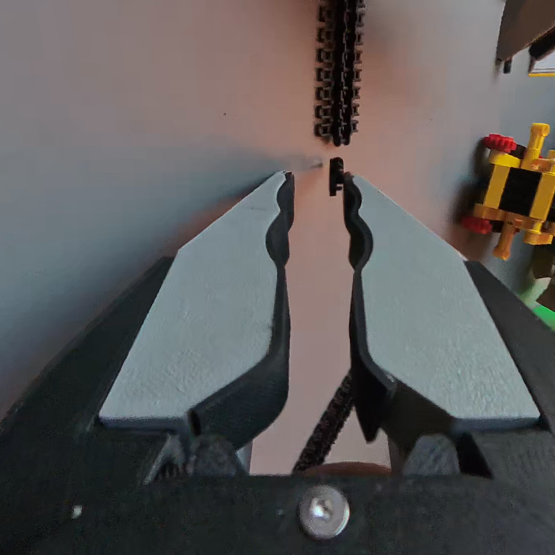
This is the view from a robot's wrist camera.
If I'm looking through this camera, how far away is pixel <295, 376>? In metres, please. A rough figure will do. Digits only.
0.20
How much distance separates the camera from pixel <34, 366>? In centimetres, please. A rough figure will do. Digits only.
12
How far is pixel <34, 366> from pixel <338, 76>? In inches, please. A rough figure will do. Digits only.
5
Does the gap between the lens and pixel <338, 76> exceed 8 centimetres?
yes
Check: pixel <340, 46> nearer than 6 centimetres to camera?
no
